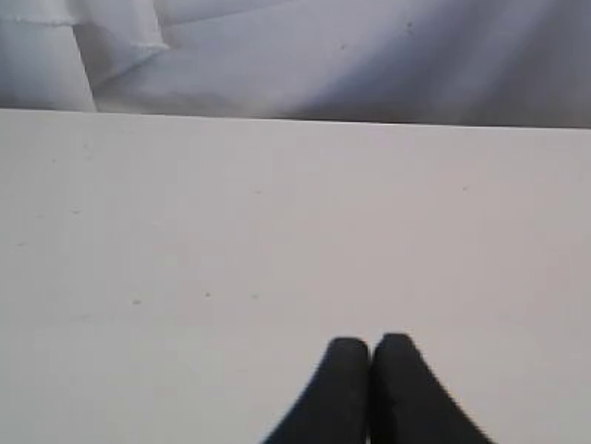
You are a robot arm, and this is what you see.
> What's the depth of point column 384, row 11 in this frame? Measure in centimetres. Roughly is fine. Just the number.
79
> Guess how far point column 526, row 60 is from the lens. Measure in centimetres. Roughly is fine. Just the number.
81
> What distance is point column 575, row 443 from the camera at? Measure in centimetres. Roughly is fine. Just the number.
35
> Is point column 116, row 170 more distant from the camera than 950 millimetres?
No.
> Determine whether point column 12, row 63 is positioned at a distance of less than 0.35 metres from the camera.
No.
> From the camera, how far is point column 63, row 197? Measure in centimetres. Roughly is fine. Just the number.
58
